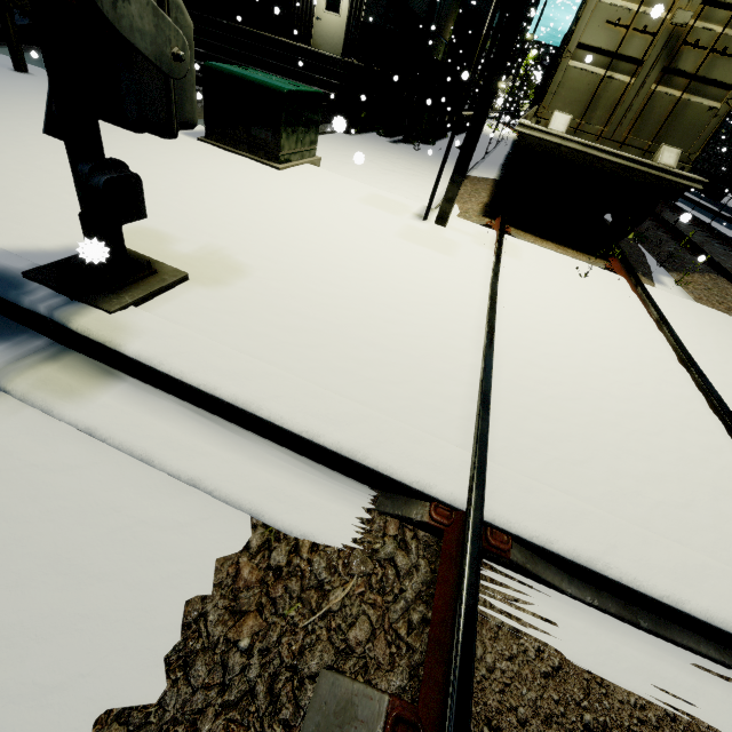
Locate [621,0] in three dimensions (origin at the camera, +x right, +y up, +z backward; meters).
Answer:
(3.53, 5.05, -5.05)

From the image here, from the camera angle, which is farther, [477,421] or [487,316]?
[487,316]

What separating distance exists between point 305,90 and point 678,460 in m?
6.56

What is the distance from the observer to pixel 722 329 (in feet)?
16.3

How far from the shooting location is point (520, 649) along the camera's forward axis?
63.4 inches

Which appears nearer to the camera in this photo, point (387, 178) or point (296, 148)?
point (296, 148)

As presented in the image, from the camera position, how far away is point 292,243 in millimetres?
3777

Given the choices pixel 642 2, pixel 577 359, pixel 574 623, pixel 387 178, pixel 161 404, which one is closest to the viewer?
pixel 574 623

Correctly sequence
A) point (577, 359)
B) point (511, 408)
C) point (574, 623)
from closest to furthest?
1. point (574, 623)
2. point (511, 408)
3. point (577, 359)

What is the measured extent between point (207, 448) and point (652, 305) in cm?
540

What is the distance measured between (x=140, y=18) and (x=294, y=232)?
228cm

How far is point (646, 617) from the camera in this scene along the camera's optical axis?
5.98ft

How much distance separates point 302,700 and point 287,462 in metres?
1.00

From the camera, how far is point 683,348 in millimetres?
3871

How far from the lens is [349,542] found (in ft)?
5.82

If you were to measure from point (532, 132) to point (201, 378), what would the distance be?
6.36m

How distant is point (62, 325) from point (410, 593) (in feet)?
8.06

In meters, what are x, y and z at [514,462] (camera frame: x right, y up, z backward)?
(0.89, -0.58, -2.19)

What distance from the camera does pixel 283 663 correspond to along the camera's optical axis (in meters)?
1.39

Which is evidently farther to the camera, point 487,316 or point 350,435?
point 487,316

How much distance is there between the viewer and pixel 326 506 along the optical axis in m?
1.90

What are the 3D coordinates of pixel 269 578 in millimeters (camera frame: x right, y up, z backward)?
(-429, -943, -1626)

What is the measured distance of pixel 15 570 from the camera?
1.46 meters
